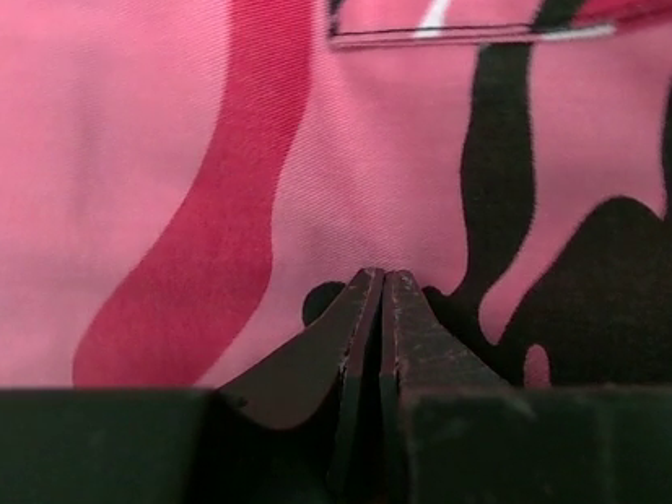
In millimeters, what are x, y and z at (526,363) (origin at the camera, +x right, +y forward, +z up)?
(39, 129, -23)

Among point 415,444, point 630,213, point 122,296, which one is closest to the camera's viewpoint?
point 415,444

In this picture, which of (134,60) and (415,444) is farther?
(134,60)

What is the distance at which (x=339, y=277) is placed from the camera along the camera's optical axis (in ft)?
0.48

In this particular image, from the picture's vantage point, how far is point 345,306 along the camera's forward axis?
11.6 cm

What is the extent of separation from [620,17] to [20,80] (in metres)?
0.14

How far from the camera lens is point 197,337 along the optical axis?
0.482 ft

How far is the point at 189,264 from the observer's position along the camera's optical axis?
5.81 inches

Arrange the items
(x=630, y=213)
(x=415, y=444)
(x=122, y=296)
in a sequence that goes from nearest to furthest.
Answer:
(x=415, y=444)
(x=630, y=213)
(x=122, y=296)

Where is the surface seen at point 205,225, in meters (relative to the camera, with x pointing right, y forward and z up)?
(-0.029, 0.148, 0.006)

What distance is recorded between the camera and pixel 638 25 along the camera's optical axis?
5.24 inches

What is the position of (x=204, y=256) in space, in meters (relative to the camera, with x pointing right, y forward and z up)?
(-0.029, 0.147, -0.001)

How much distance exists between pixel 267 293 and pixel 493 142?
6.1cm

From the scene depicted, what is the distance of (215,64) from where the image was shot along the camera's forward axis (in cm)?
15.0

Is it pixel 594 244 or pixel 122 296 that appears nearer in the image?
pixel 594 244

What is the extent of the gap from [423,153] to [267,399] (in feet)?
0.26

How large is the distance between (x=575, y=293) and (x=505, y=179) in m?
0.03

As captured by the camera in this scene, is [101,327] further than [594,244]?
Yes

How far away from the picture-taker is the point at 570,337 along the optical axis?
12.8 cm

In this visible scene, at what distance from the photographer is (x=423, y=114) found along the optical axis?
0.463 ft

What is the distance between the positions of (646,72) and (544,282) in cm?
5.2

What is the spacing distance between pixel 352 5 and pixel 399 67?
0.062ft

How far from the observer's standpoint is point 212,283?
147 mm
